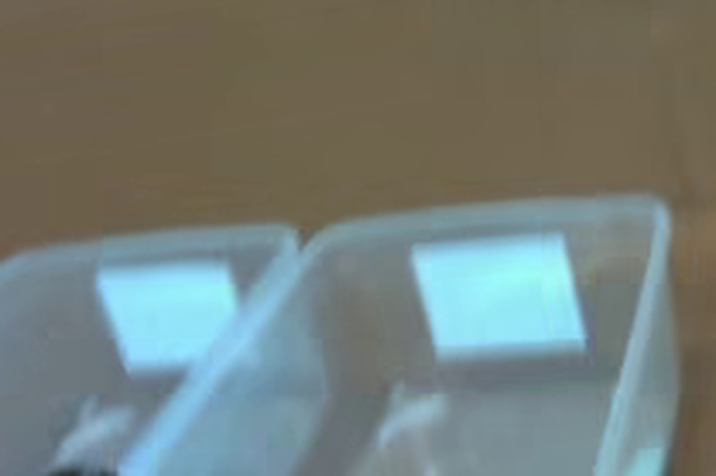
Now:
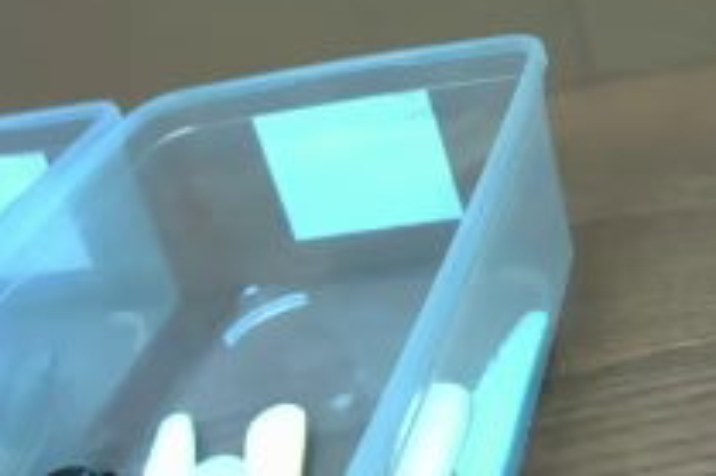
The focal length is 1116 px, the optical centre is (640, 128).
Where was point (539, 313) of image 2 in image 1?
[656, 449]
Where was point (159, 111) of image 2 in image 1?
[336, 241]
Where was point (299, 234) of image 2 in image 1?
[440, 347]
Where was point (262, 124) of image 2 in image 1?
[418, 252]
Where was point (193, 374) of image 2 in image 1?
[356, 469]
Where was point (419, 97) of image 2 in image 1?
[556, 239]
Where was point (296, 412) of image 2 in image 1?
out of view
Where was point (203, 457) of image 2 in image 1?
out of view
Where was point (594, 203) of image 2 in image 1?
[696, 332]
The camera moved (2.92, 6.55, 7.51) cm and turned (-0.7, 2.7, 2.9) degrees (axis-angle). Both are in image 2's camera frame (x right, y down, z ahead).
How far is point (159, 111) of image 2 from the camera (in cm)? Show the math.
In image 1: (336, 241)
Lens distortion: small
Corrected for the turn = (336, 241) rotated by (0.7, -2.7, -2.9) degrees = (285, 245)
Disparity in y = 245 - 111 = 134 px
Pixels from centre = 245 - 128 = 117 px
Depth = (focal length · move down - pixels from centre · move ahead) / disparity = (1116 · 6.55 - 117 · 7.51) / 134 = (7309.8 - 878.67) / 134 = 6431.13 / 134 = 48.0 cm
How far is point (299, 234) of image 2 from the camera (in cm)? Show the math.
In image 1: (440, 347)
Lens distortion: small
Corrected for the turn = (440, 347) rotated by (0.7, -2.7, -2.9) degrees = (397, 346)
Disparity in y = 346 - 234 = 112 px
Pixels from centre = 346 - 128 = 218 px
Depth = (focal length · move down - pixels from centre · move ahead) / disparity = (1116 · 6.55 - 218 · 7.51) / 112 = (7309.8 - 1637.18) / 112 = 5672.62 / 112 = 50.6 cm
